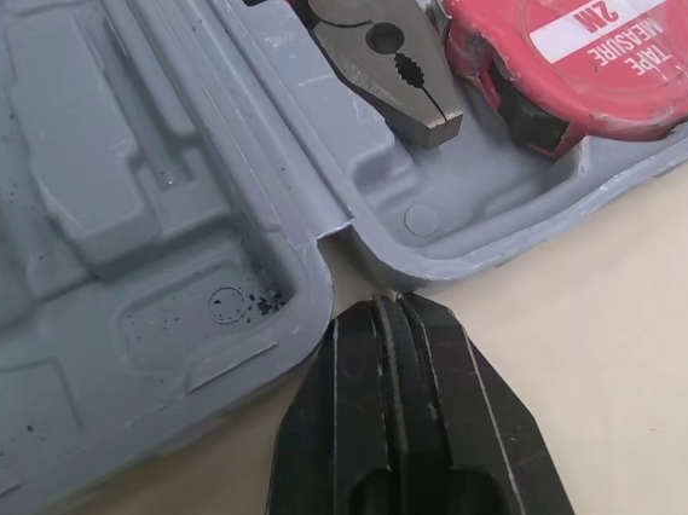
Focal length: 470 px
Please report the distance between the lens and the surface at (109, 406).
0.087 m
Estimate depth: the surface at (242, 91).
0.102 m
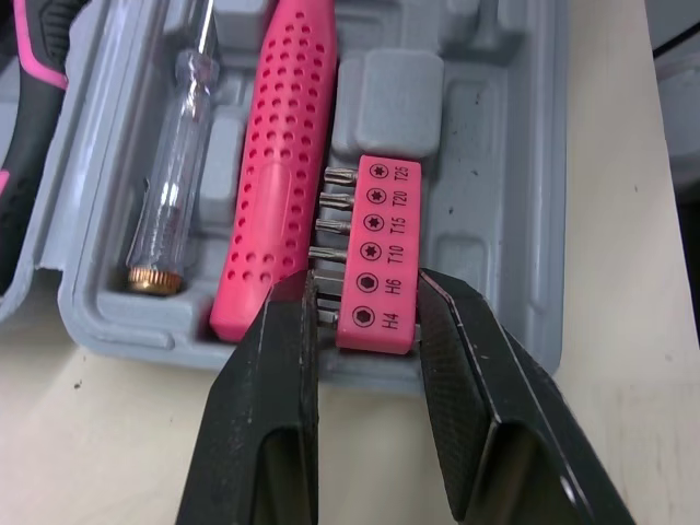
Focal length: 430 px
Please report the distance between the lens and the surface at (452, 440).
0.070 m
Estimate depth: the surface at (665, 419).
0.109 m
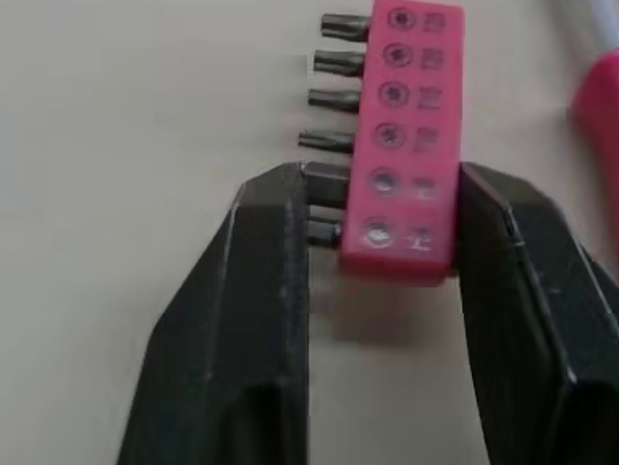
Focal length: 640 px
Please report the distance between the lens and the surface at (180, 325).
0.067 m
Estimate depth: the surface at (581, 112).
0.113 m
